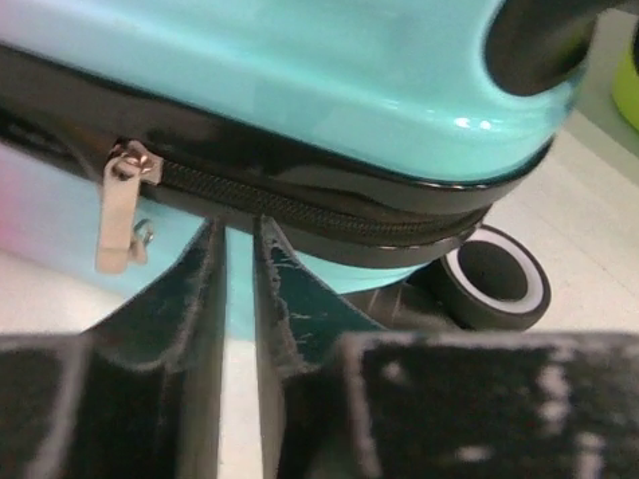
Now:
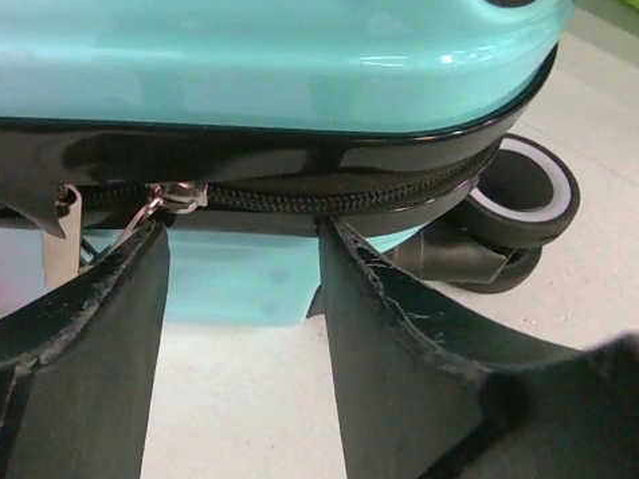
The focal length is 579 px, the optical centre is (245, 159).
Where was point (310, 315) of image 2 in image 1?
hidden
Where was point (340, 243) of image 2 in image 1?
on the gripper
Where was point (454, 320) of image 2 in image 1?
on the gripper
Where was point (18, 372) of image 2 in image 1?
on the gripper
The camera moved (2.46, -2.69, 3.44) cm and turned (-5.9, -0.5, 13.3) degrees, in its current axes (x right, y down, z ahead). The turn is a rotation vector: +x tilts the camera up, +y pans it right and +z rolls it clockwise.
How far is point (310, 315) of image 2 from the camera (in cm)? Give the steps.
In image 1: hidden, so can't triangulate
Depth by eye: about 23.8 cm
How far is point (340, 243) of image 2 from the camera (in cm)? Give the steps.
In image 1: it moves with the camera, so can't triangulate
Depth by eye: about 11.9 cm
